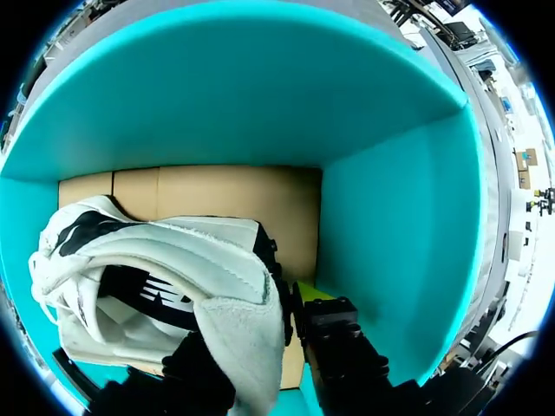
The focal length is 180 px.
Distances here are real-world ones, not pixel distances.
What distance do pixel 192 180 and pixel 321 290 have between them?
14.5 cm

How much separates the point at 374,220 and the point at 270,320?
0.068m

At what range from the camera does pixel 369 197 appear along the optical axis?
0.289 feet

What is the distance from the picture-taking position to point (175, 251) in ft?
0.219

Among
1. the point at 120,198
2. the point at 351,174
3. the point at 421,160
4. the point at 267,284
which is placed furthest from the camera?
the point at 120,198

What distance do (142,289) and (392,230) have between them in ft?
0.510

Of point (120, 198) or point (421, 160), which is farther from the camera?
point (120, 198)

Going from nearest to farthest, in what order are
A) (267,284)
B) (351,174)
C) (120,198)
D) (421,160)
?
1. (421,160)
2. (267,284)
3. (351,174)
4. (120,198)

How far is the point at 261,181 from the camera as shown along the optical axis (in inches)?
5.93

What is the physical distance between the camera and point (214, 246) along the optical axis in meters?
0.082

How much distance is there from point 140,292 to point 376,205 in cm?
16.0

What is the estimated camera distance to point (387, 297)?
68 millimetres

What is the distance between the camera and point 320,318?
0.221 feet

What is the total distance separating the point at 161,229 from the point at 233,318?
0.190 feet

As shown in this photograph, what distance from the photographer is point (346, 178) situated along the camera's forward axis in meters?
0.114

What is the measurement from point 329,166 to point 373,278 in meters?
0.093

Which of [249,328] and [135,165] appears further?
[135,165]

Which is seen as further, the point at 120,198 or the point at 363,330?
the point at 120,198

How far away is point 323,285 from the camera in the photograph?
14.1cm

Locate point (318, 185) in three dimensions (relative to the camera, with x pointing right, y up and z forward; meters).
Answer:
(0.037, 0.023, 0.157)

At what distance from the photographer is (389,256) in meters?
0.070

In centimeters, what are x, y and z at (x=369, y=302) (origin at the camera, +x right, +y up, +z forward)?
(5.0, -4.8, 8.0)

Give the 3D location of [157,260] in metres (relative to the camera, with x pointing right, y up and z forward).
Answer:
(-0.047, -0.019, 0.060)
